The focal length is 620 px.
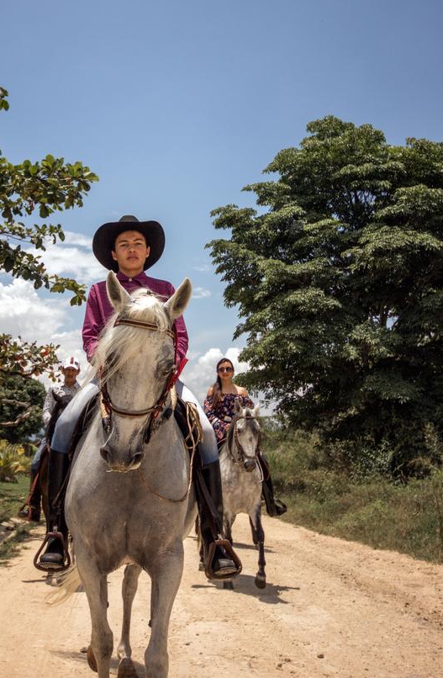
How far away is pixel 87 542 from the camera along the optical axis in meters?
3.95

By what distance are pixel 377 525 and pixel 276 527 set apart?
3.10 metres

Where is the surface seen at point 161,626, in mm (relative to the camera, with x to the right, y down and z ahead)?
(-360, 1730, 3755)

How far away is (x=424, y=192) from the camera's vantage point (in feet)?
64.6

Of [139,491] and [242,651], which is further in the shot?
[242,651]

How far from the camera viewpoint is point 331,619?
7.16 m

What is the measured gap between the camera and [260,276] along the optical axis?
75.0 feet

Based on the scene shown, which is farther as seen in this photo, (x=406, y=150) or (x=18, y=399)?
(x=18, y=399)

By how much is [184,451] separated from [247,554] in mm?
7776

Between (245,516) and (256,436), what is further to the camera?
(245,516)

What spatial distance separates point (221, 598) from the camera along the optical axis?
799 centimetres

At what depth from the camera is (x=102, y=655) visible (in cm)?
411

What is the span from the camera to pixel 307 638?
6339 mm

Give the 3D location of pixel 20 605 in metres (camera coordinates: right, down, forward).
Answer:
(-2.39, 3.16, 7.39)

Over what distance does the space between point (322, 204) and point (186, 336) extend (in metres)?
19.7

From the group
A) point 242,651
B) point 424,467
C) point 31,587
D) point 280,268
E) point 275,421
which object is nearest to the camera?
point 242,651

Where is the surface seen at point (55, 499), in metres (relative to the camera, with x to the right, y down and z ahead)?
(-1.18, 1.13, 4.39)

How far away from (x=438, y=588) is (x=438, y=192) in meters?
14.2

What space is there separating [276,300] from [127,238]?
1630 centimetres

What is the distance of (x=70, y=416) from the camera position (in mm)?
4471

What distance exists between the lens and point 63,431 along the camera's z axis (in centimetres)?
443

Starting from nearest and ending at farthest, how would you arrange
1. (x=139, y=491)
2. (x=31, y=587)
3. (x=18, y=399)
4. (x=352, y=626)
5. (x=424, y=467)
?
(x=139, y=491)
(x=352, y=626)
(x=31, y=587)
(x=424, y=467)
(x=18, y=399)

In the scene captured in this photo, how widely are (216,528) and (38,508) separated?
11.2 feet
